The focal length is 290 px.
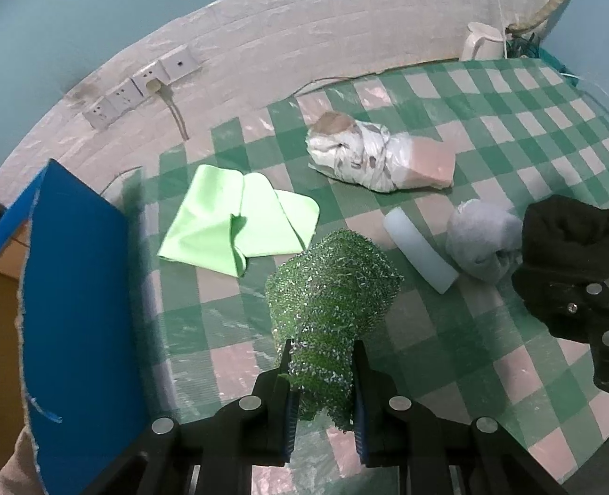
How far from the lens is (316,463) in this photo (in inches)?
5.61

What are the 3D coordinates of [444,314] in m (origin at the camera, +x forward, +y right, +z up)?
(0.179, 0.096, -0.045)

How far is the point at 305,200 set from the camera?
0.757 feet

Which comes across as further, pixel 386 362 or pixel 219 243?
pixel 219 243

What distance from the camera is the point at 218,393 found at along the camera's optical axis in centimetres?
16.6

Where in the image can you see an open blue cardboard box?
(74, 314)

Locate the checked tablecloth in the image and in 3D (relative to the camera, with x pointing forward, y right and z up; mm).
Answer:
[489, 144], at (232, 180, 107)

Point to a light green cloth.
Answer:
(234, 224)

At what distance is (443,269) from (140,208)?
26.8 cm

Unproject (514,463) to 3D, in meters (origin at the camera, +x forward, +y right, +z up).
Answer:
(0.040, 0.050, -0.051)

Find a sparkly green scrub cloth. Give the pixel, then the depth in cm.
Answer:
[331, 286], 10.9 cm

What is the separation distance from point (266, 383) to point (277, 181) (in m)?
0.185

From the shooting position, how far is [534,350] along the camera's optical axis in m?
0.148

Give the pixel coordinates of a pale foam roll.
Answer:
(420, 250)

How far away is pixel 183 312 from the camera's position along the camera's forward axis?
0.630 ft

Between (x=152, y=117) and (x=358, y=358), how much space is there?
33.41 inches

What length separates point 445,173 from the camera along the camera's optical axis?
7.42 inches

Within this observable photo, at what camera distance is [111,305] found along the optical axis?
192 mm

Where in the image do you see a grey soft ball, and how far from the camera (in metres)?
[482, 239], 0.161 metres

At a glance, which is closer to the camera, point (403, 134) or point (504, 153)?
point (403, 134)

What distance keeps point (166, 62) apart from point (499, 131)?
73.0cm

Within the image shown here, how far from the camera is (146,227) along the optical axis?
0.747 feet

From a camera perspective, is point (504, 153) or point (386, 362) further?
point (504, 153)
